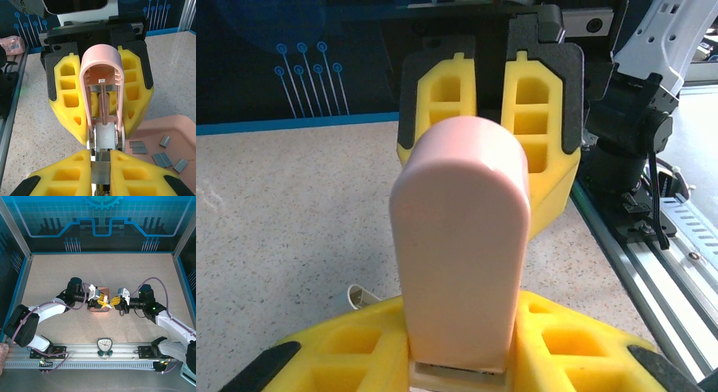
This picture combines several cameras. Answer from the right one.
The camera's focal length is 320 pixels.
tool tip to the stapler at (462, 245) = 0.053 m.
